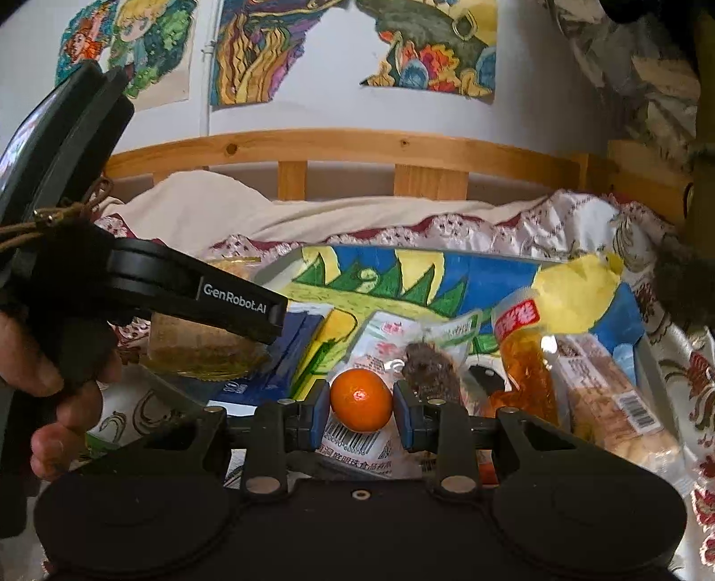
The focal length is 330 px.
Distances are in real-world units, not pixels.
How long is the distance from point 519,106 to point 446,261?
39.4 cm

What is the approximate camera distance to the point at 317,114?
20.15 inches

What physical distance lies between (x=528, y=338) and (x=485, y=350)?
0.274 ft

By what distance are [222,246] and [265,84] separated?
33.9 centimetres

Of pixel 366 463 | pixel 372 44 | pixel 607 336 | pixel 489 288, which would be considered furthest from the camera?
pixel 372 44

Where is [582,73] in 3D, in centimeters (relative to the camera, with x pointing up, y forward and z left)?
(44.9, 41.1, -42.2)

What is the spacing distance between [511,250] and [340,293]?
21.3 centimetres

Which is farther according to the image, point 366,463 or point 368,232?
point 368,232

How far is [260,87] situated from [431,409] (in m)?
0.618

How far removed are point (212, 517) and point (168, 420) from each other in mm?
209

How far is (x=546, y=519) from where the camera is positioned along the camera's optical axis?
42mm

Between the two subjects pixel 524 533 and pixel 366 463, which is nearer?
pixel 524 533

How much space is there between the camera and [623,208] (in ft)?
1.015

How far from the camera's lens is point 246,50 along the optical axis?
0.454 metres

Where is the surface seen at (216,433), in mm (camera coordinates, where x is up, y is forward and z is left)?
(-32, 75, 37)

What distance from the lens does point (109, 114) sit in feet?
0.257

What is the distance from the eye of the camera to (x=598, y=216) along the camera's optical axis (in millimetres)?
308

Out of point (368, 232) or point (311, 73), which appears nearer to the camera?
point (368, 232)

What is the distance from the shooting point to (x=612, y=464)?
0.170ft

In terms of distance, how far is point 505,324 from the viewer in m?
0.168

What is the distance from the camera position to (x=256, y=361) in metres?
0.203

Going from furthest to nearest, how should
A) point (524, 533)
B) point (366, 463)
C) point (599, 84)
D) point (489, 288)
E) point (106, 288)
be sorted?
1. point (599, 84)
2. point (489, 288)
3. point (366, 463)
4. point (106, 288)
5. point (524, 533)

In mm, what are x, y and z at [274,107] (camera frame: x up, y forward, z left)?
(360, 508, 157)
